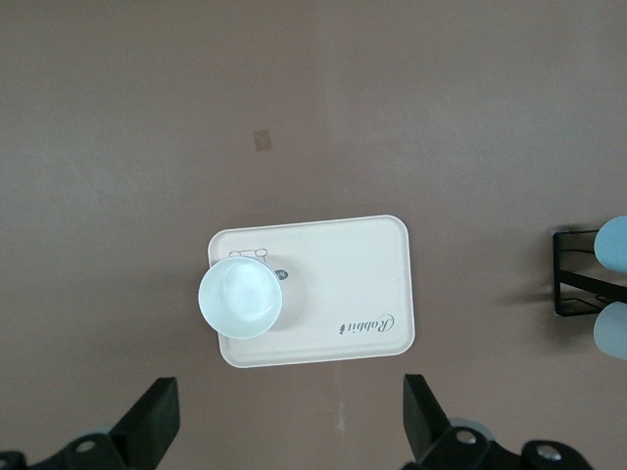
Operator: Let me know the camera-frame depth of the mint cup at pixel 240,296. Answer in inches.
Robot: 22.8 in
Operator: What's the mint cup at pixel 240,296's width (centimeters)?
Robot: 11.9 cm
